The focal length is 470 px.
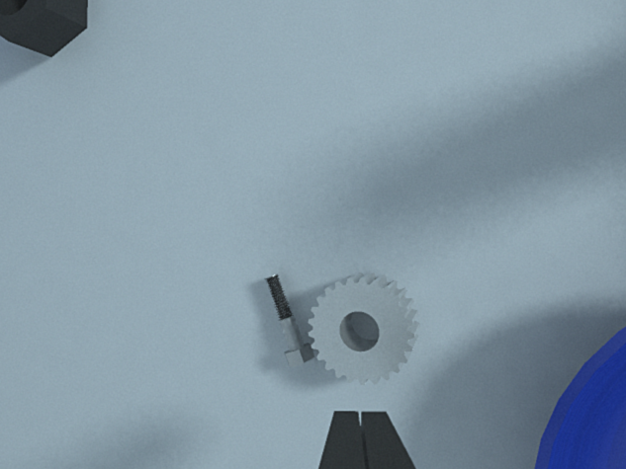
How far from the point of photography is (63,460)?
0.212 metres

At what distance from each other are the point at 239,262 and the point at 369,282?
54 millimetres

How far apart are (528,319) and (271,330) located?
8.8cm

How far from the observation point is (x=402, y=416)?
162 mm

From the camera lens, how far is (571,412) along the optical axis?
123 mm

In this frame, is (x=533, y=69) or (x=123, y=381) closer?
(x=533, y=69)

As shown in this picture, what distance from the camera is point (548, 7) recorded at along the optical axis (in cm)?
14.3

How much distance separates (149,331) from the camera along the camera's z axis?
0.638ft

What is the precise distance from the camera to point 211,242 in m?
0.183

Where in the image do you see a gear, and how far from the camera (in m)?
[358,349], 0.153 m

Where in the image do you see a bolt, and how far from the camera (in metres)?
(289, 326), 0.166 metres

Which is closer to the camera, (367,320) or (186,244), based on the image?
(367,320)

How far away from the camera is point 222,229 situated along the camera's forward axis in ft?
0.596

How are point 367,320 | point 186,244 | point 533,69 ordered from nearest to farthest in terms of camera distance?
point 533,69 → point 367,320 → point 186,244

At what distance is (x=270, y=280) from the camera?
16.9 centimetres

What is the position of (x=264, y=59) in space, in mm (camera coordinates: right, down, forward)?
(-18, -64, 173)

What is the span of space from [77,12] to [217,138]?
8.1 centimetres

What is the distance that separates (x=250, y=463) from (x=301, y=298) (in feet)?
0.224

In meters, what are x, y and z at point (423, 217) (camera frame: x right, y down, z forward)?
(0.037, -0.006, 0.157)
